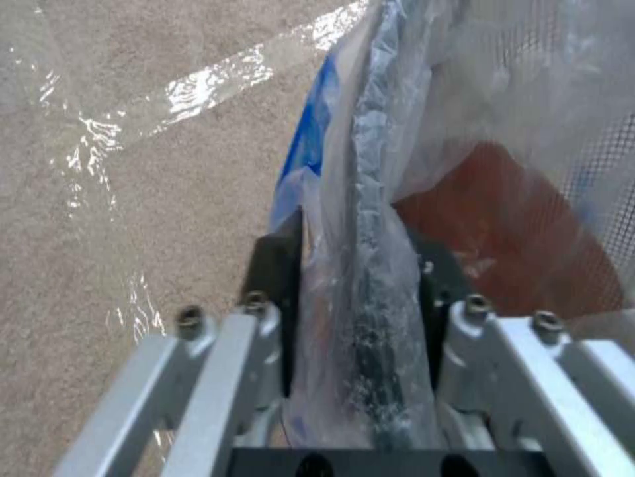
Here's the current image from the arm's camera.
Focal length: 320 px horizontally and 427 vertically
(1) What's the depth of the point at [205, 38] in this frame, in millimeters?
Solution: 379 mm.
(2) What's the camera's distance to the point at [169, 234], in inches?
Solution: 12.3 in.
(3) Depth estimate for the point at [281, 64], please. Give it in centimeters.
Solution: 38.9 cm.
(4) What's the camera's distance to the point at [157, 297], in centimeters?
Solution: 29.7 cm.
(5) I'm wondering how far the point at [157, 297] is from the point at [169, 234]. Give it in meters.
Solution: 0.046 m.
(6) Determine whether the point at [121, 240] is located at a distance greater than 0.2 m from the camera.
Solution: Yes.
